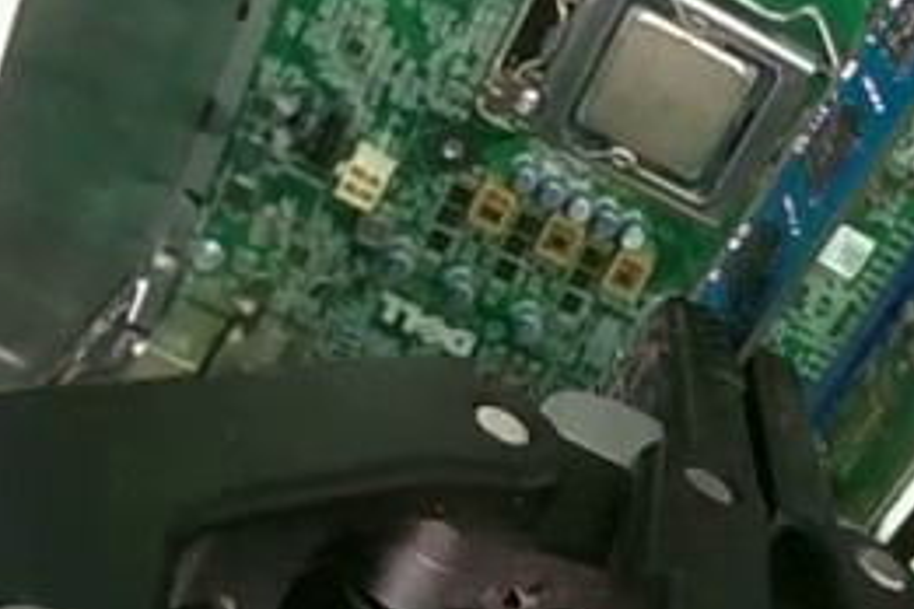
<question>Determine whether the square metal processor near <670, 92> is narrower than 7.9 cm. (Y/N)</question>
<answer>Y</answer>
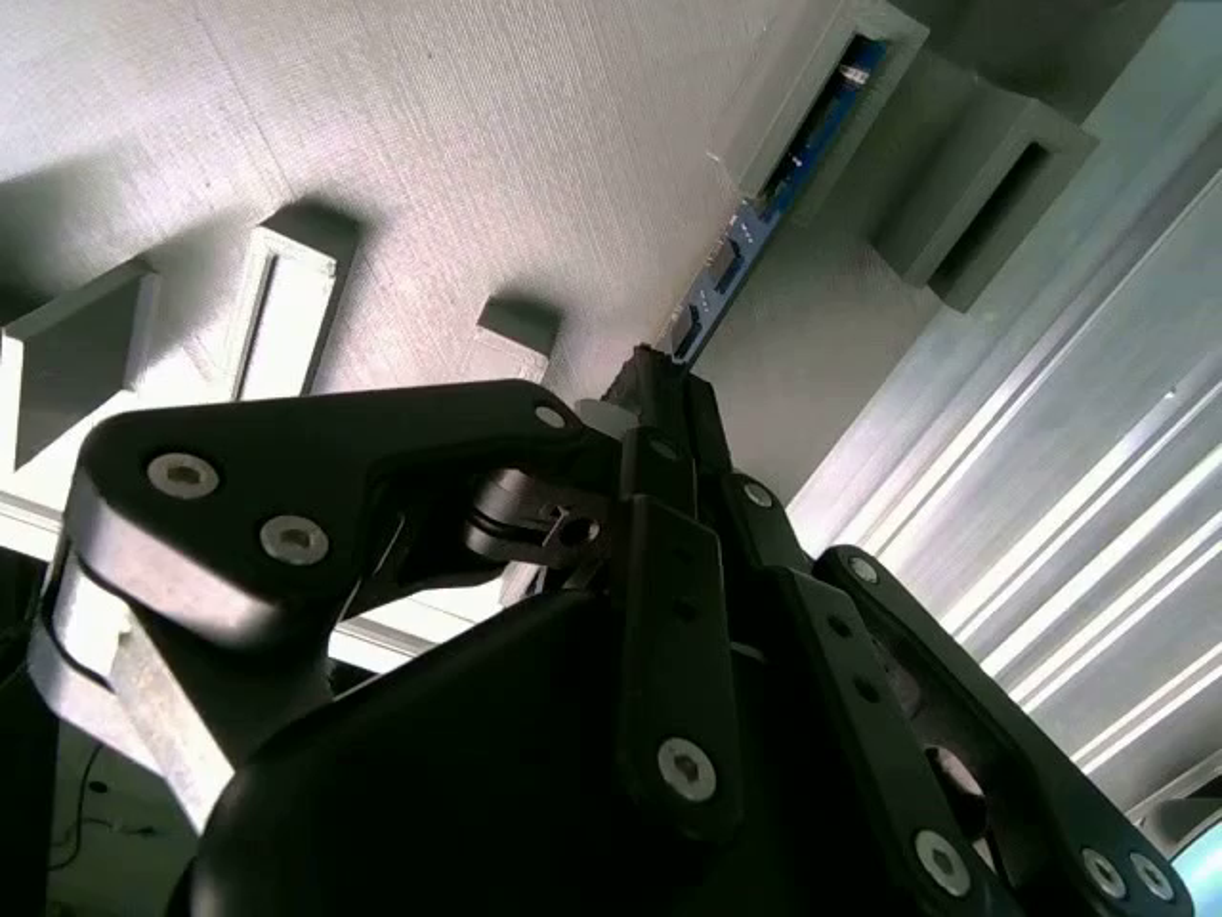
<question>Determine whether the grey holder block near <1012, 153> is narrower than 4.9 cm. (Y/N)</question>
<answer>Y</answer>
